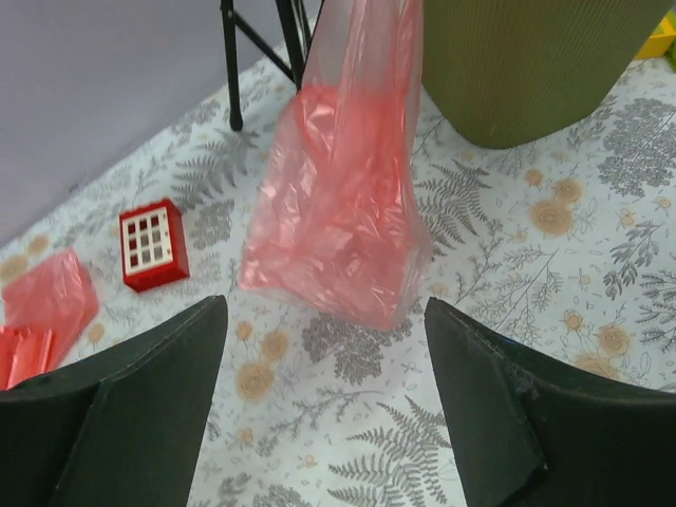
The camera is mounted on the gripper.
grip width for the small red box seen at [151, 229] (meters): 0.07
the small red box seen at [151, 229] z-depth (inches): 19
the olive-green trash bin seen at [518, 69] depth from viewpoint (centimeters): 40
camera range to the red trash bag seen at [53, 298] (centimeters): 48
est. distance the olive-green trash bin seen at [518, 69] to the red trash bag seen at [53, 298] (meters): 0.56
